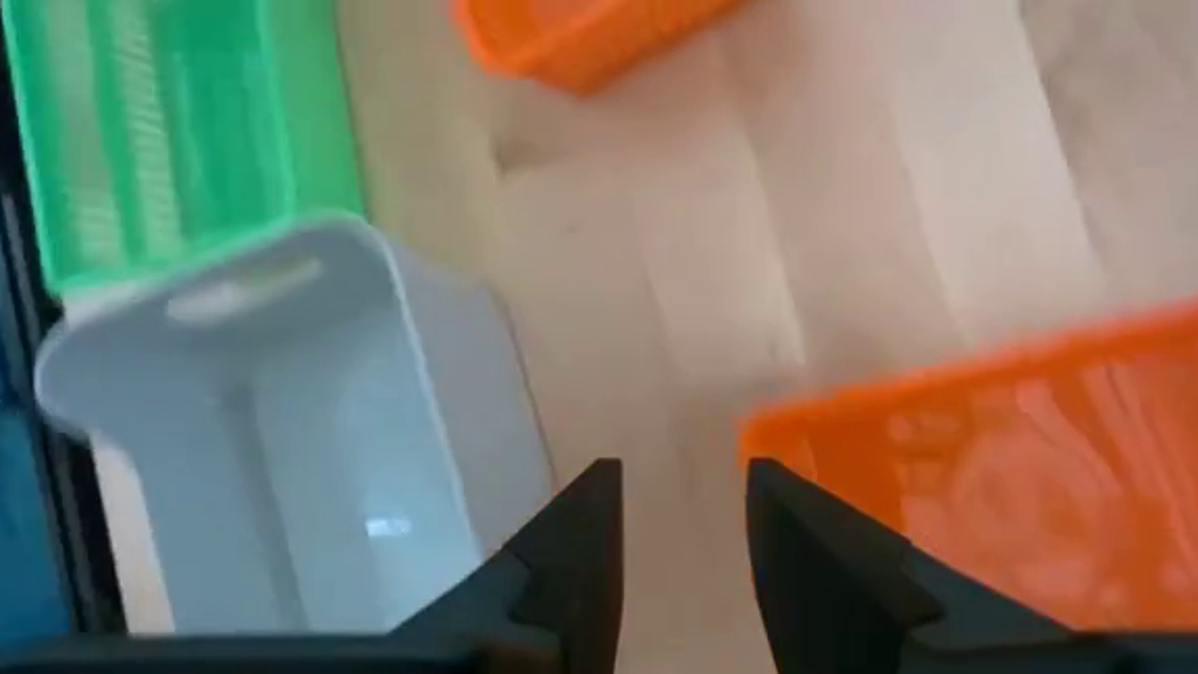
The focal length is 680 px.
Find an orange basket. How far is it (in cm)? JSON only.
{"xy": [1080, 460], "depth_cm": 21.5}
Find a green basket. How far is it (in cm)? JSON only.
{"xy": [184, 96], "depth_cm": 29.2}
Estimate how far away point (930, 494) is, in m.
0.227
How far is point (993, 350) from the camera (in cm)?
21.6
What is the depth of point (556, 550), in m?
0.070
